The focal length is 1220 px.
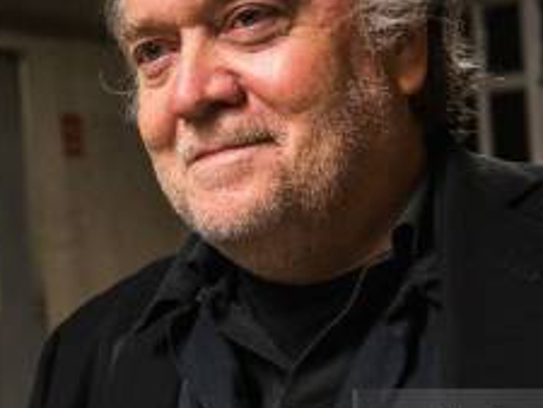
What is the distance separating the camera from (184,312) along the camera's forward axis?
49.0 inches

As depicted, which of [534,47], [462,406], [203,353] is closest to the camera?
[462,406]

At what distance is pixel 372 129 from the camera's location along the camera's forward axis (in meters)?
1.16

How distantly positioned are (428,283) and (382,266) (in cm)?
5

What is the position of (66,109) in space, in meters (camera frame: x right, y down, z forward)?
(-1.02, -0.47, 6.06)

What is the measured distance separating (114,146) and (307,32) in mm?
5306

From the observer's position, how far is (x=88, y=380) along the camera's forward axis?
50.4 inches

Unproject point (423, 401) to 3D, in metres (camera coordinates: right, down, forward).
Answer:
(0.13, 0.17, 1.05)

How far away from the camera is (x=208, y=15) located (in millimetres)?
1116

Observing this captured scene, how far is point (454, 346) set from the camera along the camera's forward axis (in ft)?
3.39

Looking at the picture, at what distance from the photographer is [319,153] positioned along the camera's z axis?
1121mm

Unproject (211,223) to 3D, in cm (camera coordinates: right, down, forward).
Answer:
(-6, 2, 114)

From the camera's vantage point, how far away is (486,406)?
1.02 m

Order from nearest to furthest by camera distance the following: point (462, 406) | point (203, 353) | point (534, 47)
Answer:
point (462, 406) → point (203, 353) → point (534, 47)

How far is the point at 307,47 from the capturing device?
1132mm

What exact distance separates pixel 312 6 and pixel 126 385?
1.37 ft

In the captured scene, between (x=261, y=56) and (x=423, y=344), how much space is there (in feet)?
0.98

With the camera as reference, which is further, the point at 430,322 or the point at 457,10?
the point at 457,10

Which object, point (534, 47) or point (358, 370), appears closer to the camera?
point (358, 370)

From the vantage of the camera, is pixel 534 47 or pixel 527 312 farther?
pixel 534 47

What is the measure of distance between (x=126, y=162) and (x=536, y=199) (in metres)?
5.43

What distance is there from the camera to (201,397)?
3.80 feet

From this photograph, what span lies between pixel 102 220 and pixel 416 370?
524 cm
